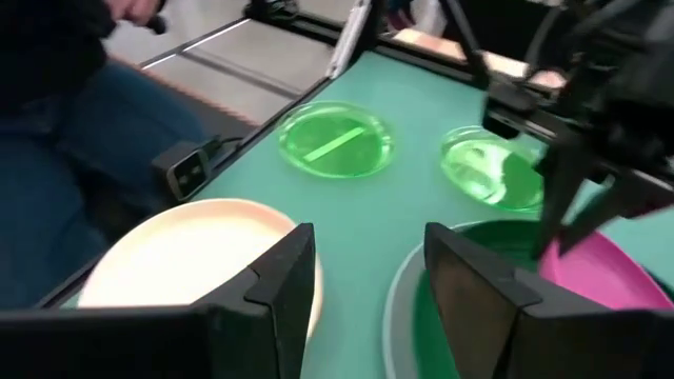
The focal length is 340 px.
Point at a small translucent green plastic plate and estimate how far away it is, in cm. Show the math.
Location: (335, 137)
Edge pixels: (280, 140), (391, 140)
Apparent size = 391 - 280 = 111 px
Actual size ~ 15.4 cm
Distance = focal length * actual size / apparent size = 340 * 15.4 / 111 = 47.2 cm
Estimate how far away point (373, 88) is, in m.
0.589
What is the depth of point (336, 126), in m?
0.493
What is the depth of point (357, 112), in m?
0.527
